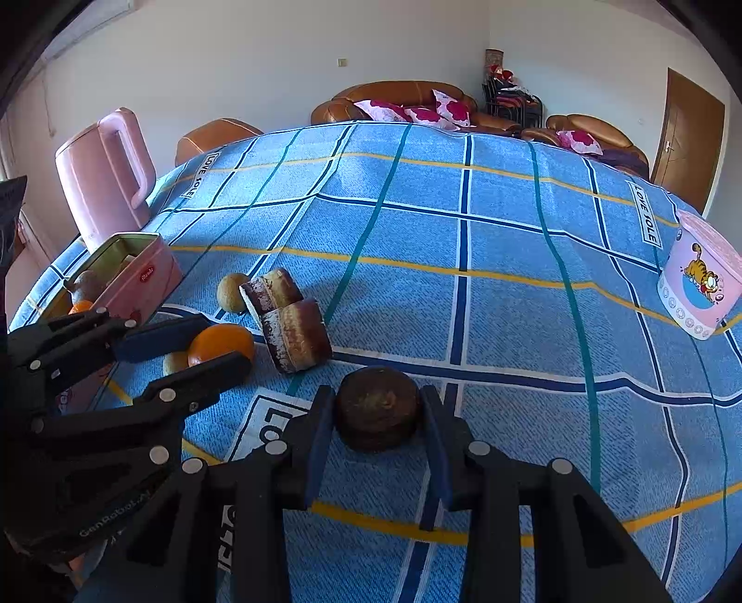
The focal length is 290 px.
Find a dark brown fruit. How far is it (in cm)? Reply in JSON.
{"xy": [377, 408], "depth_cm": 10.1}
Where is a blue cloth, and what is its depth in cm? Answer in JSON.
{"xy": [510, 288], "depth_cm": 17.3}
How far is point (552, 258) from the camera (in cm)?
18.9
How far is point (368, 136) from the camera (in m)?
0.30
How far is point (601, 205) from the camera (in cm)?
22.1
